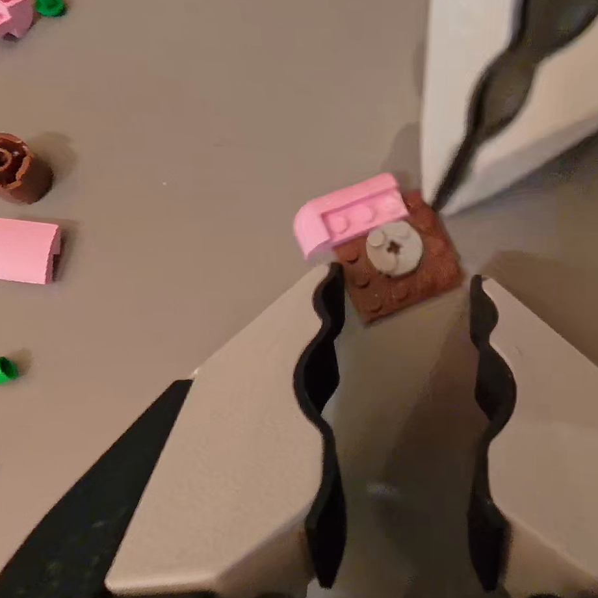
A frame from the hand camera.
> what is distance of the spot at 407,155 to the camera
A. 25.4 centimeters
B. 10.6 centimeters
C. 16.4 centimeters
C
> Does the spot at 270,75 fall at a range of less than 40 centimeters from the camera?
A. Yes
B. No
A
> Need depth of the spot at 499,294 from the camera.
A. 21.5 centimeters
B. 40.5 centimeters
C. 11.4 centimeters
C
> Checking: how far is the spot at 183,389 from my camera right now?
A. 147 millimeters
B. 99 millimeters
B
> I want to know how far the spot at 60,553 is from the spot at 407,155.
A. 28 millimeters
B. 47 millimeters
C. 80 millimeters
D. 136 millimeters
D
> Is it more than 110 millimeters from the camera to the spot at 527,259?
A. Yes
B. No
A
